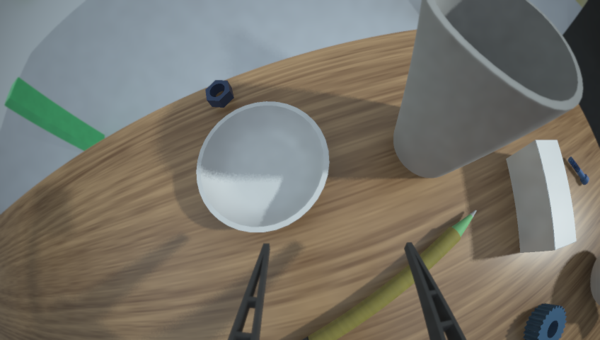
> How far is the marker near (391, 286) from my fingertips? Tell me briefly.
I'd put it at 50 millimeters.
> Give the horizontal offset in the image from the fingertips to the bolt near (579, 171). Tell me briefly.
233 millimeters right or so.
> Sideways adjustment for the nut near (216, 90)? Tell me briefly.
Probably 86 millimeters left.
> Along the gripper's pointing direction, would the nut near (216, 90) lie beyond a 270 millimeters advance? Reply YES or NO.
NO.
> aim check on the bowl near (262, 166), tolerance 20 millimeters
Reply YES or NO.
NO.
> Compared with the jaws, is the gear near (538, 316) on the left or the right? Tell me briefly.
Hmm, right.
